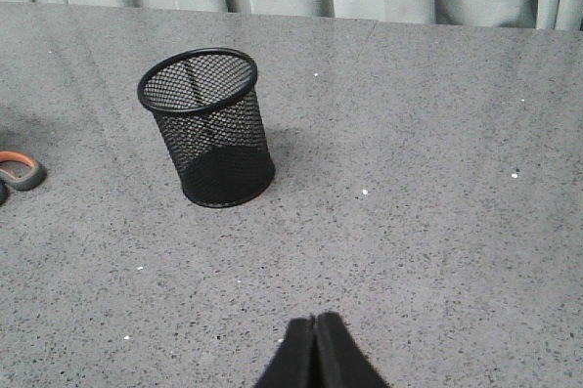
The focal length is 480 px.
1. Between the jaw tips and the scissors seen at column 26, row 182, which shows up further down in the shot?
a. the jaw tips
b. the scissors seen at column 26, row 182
a
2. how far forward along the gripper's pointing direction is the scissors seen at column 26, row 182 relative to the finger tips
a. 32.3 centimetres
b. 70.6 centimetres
a
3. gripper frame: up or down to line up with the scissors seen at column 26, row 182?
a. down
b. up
a
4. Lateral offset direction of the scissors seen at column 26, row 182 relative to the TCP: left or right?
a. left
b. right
a
